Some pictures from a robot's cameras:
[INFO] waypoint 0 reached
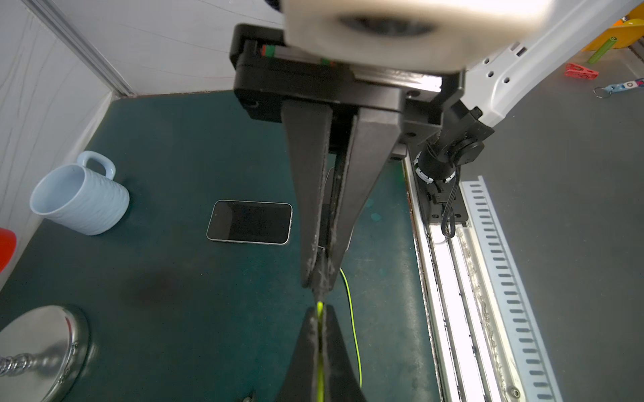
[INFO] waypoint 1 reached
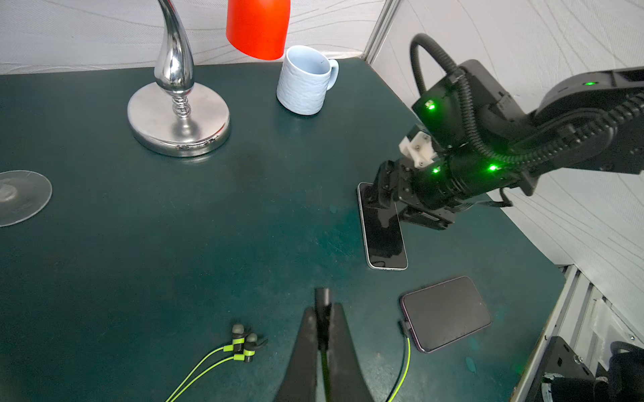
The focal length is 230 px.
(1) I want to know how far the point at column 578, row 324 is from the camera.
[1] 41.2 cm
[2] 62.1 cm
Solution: [1] 41.2 cm
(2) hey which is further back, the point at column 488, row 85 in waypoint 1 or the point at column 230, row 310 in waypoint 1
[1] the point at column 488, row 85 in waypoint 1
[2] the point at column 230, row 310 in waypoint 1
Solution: [2] the point at column 230, row 310 in waypoint 1
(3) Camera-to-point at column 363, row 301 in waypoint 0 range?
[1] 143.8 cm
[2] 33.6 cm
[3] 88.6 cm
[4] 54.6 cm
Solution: [2] 33.6 cm
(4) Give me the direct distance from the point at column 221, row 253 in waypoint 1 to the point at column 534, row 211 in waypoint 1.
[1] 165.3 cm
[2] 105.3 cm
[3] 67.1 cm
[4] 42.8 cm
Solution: [3] 67.1 cm
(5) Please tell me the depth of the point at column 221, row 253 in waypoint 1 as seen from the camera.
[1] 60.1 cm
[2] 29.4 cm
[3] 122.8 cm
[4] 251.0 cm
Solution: [2] 29.4 cm
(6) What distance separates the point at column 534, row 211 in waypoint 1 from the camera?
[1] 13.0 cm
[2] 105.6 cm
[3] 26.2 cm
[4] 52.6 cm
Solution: [4] 52.6 cm
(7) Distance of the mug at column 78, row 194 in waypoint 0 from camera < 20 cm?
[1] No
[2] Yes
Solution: [1] No
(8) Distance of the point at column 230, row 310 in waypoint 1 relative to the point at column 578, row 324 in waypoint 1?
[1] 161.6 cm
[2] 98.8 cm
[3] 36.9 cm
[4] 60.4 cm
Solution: [4] 60.4 cm
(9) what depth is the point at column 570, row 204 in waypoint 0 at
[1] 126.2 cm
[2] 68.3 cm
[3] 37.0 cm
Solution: [3] 37.0 cm
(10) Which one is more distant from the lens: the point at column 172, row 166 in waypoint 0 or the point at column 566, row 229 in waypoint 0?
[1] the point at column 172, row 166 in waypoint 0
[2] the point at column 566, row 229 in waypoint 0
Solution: [1] the point at column 172, row 166 in waypoint 0
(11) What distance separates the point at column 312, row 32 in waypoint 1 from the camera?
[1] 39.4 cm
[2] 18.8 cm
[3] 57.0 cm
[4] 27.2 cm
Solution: [3] 57.0 cm
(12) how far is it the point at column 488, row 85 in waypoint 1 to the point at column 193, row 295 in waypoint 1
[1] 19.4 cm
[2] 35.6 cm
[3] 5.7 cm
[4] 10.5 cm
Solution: [2] 35.6 cm
